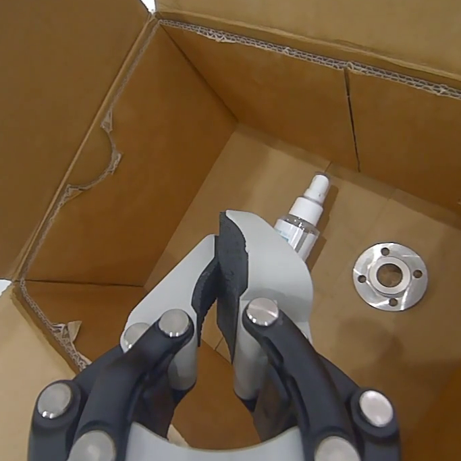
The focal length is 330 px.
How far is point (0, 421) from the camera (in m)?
0.19
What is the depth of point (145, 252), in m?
0.36
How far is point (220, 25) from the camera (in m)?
0.20
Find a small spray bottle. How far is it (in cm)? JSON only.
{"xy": [299, 228], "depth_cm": 28.1}
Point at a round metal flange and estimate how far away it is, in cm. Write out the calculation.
Position in the image: (389, 275)
Opposite edges: (353, 277), (427, 277)
Apparent size = 427 − 353 = 74 px
Physical size ≈ 5.8 cm
Depth = focal length × physical size / apparent size = 330 × 5.8 / 74 = 25.9 cm
